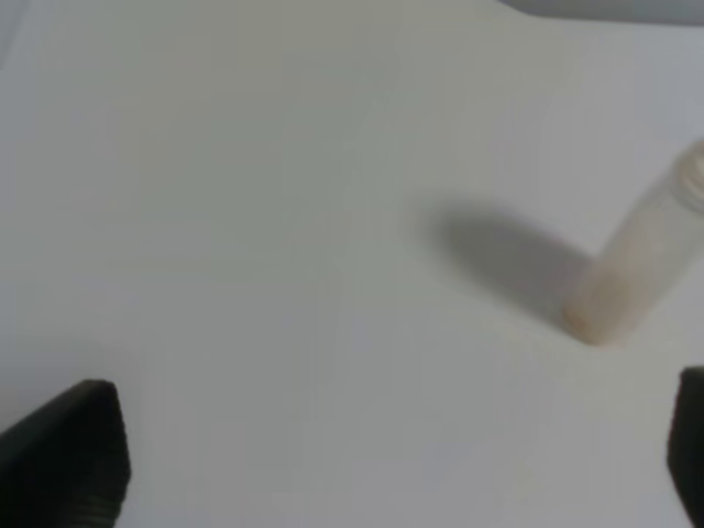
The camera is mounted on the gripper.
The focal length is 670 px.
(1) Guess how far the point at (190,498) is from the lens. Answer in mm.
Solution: 336
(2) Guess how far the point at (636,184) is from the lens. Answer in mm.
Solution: 472
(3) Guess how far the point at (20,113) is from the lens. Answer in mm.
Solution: 481
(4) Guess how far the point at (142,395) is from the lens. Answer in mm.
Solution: 365
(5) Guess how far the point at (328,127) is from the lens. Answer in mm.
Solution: 490
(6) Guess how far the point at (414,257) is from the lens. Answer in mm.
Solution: 427
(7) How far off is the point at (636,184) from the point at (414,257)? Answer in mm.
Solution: 173
